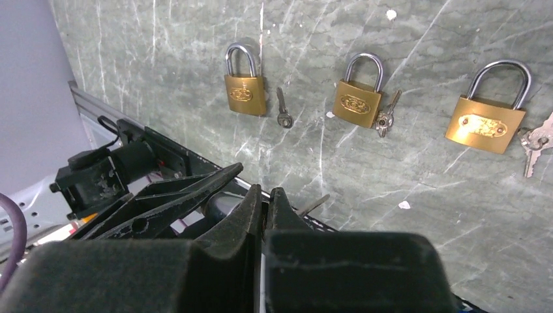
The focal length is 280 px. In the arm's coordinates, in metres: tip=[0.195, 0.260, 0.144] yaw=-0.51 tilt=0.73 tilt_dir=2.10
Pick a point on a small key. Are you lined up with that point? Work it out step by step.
Small key: pixel (285, 119)
Where the gripper would land if lowered straight down: (365, 119)
Gap right in the image ≈ -0.088 m
Gap up in the image ≈ -0.025 m
Image right, in the arm's axes = (cos(yaw), sin(yaw)) = (cos(-0.51), sin(-0.51)) = (0.873, -0.488)
Image up, in the arm's axes = (-sin(yaw), cos(yaw)) = (0.488, 0.873)
Move = gap right × image right + gap up × image up = -0.088 × (0.873, -0.488) + (-0.025) × (0.488, 0.873) = (-0.089, 0.021) m
Target = tip + move = (0.195, 0.260) + (-0.089, 0.021) = (0.106, 0.281) m
Length of the move = √((-0.089)² + 0.021²) = 0.091 m
Lined up (within 0.02 m)? 0.091 ≥ 0.02, so no
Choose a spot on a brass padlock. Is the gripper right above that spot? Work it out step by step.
Brass padlock: pixel (244, 86)
Where the gripper would land if lowered straight down: (365, 119)
Gap right in the image ≈ -0.127 m
Gap up in the image ≈ 0.007 m
Image right, in the arm's axes = (cos(yaw), sin(yaw)) = (cos(-0.51), sin(-0.51)) = (0.873, -0.488)
Image up, in the arm's axes = (-sin(yaw), cos(yaw)) = (0.488, 0.873)
Move = gap right × image right + gap up × image up = -0.127 × (0.873, -0.488) + 0.007 × (0.488, 0.873) = (-0.107, 0.068) m
Target = tip + move = (0.195, 0.260) + (-0.107, 0.068) = (0.088, 0.328) m
Length of the move = √((-0.107)² + 0.068²) = 0.127 m
Lined up (within 0.02 m)? 0.127 ≥ 0.02, so no
